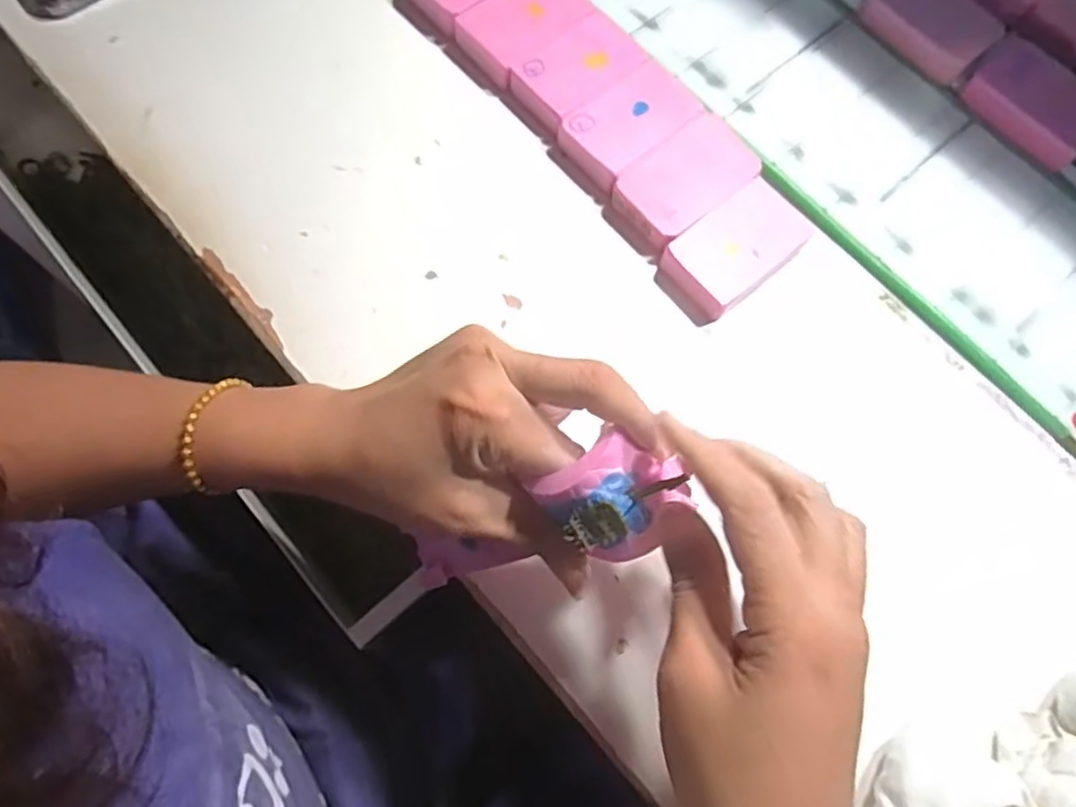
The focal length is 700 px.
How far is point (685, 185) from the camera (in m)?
0.356
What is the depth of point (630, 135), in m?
0.376
